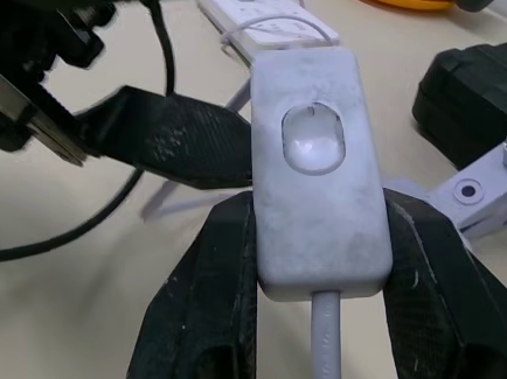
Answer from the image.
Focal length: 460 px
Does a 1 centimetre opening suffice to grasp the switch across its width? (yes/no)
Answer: No
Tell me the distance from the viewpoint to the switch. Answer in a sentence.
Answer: The distance between the camera and the switch comes out to 8.9 centimetres.
